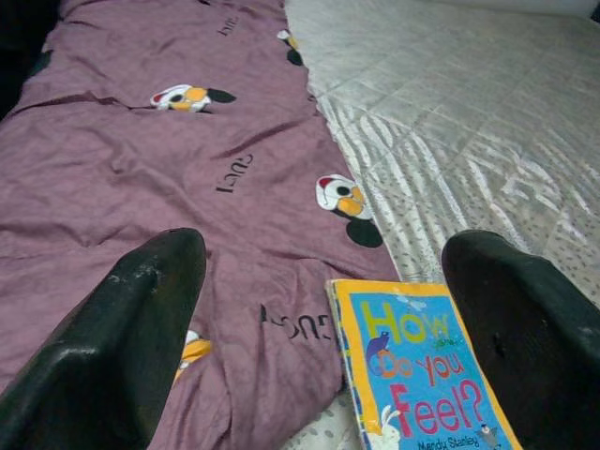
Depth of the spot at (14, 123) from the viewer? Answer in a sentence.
Measured from the camera, the spot at (14, 123) is 55.8 centimeters away.
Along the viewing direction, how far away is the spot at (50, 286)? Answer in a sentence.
Judging by eye, the spot at (50, 286) is 37.0 centimeters from the camera.
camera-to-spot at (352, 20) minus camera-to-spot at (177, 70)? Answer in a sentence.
The distance from the camera to the spot at (352, 20) exceeds that to the spot at (177, 70) by 36.9 centimeters.
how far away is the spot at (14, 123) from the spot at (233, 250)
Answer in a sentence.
A string stretched from the spot at (233, 250) to the spot at (14, 123) would measure 41.3 centimeters.
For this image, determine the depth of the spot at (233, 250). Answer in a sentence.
Relative to the camera, the spot at (233, 250) sits at a depth of 42.4 centimeters.
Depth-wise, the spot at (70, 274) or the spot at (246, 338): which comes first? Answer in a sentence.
Looking at the spot at (70, 274) and the spot at (246, 338), the camera sits closer to the spot at (246, 338).
